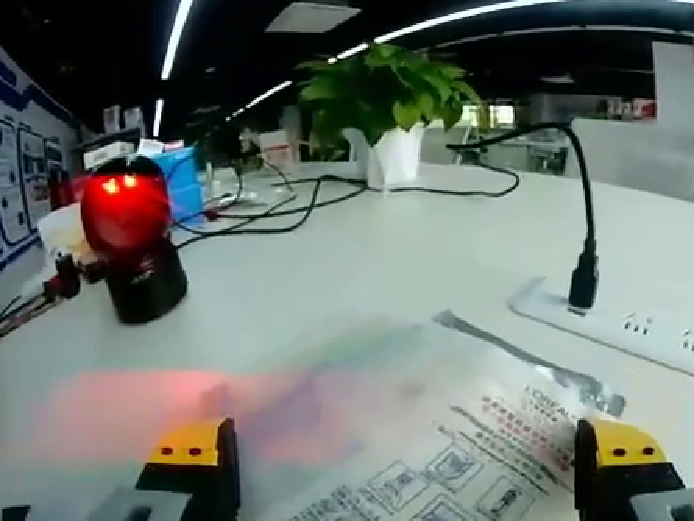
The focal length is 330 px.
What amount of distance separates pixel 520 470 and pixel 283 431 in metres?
0.094

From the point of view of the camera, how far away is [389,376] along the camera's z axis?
146 mm

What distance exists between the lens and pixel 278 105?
19.179ft

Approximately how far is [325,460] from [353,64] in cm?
63.7

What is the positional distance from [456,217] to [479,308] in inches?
8.52

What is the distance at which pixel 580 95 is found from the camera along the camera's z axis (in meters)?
3.687

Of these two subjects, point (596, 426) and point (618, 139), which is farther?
point (618, 139)

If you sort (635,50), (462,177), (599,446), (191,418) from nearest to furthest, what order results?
1. (599,446)
2. (191,418)
3. (462,177)
4. (635,50)

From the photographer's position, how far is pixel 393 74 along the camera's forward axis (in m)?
0.522

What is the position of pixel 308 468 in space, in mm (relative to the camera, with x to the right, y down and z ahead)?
(-18, 76, 105)

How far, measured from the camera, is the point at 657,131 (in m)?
0.476

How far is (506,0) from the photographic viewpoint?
2641 millimetres

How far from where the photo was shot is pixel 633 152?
0.535 m

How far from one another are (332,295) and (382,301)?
0.041m

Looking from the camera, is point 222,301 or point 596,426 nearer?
point 596,426

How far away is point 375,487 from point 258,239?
0.365m

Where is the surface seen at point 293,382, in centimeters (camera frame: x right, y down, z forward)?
(-2.9, 6.1, 15.8)

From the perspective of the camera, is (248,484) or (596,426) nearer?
(596,426)

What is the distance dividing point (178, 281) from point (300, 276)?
11.4cm

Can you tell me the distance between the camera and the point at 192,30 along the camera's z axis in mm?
3132

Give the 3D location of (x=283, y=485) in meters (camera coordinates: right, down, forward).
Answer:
(-0.028, 0.080, 0.099)

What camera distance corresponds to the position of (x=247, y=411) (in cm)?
14.2

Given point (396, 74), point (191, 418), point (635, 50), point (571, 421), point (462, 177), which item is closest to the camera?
point (571, 421)
